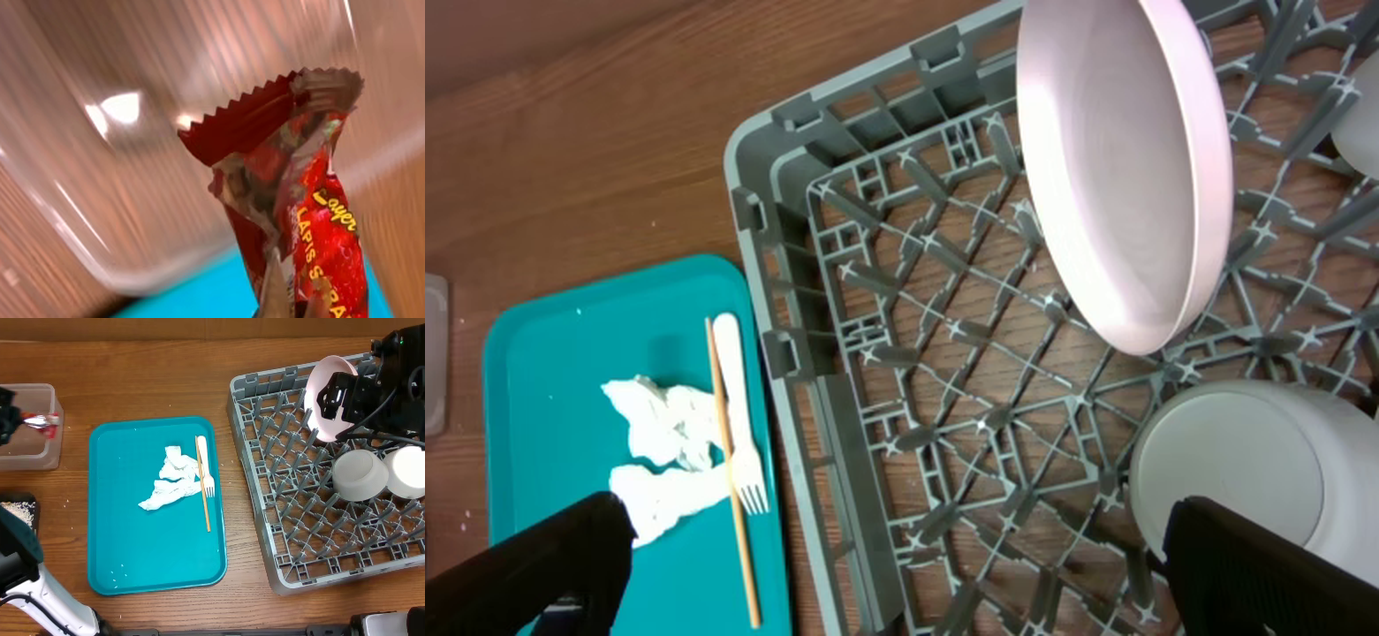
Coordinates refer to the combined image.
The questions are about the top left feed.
- the foil wrapper at 307,211 observed depth (cm): 9.4
- pixel 169,165 observed depth (cm): 25.9
- pixel 39,289 observed depth (cm): 26.8
- pixel 291,292 observed depth (cm): 8.6
- pixel 173,139 observed depth (cm): 25.4
